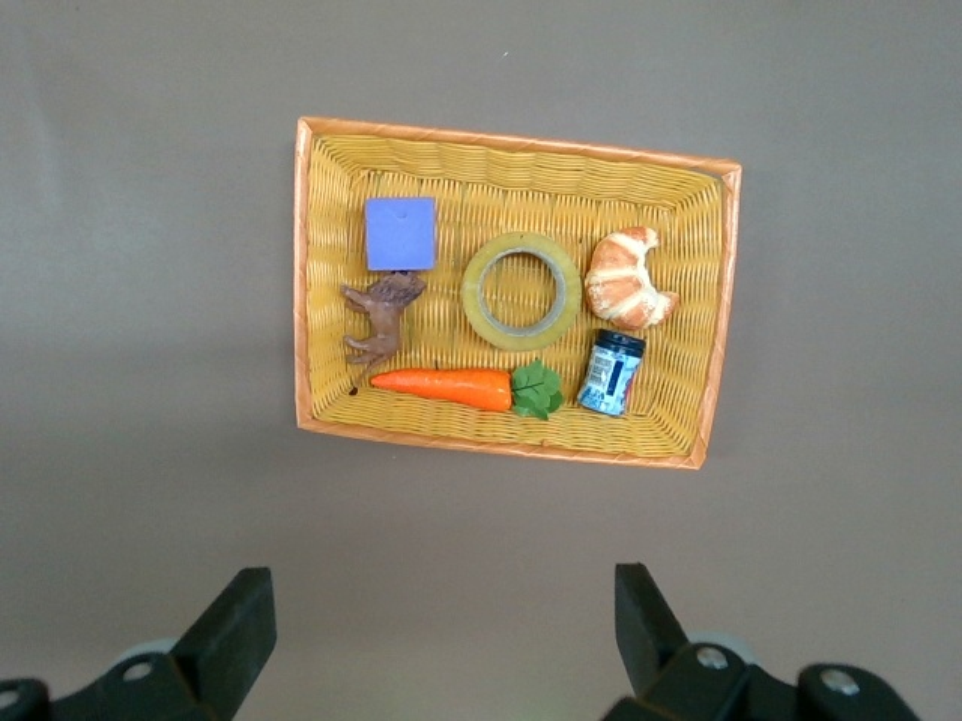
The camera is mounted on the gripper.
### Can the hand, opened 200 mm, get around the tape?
Yes

